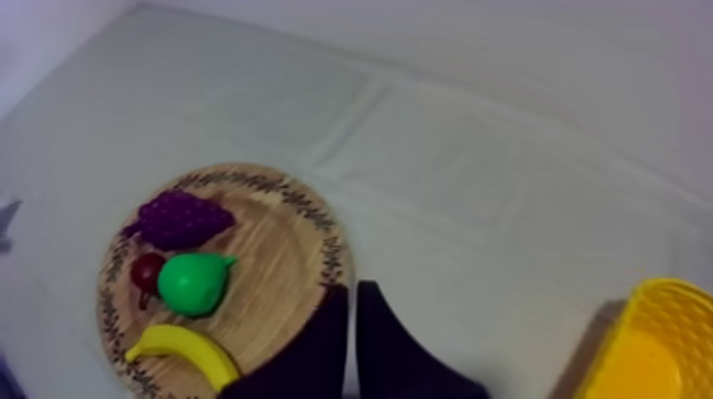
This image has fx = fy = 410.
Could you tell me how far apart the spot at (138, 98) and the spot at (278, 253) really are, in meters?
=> 0.40 m.
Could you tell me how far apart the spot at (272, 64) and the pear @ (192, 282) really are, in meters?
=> 0.40 m.
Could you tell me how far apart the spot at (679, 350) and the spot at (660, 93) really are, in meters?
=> 0.33 m.
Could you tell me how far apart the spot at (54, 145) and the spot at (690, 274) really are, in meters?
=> 0.99 m.
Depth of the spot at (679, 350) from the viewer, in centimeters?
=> 33 cm.
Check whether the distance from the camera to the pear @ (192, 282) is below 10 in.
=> No.
